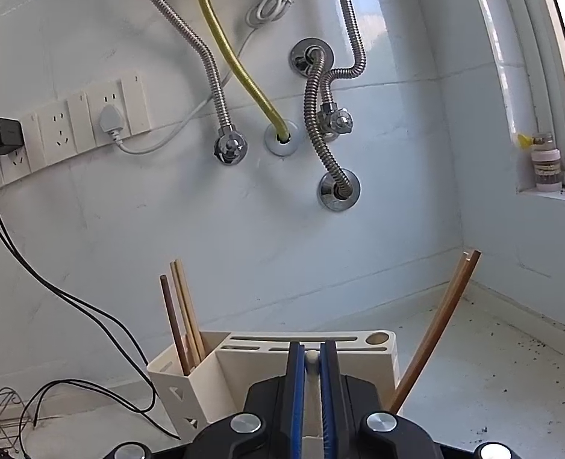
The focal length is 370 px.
Q1. Which is farther from the spot the photo was taken from, point column 474, row 245 or point column 507, row 257?
A1. point column 474, row 245

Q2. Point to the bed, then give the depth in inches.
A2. bed not visible

Q3. Give a pixel on the holder, and its distance along the optical axis in inches.
A3. column 191, row 394, 11.0 in

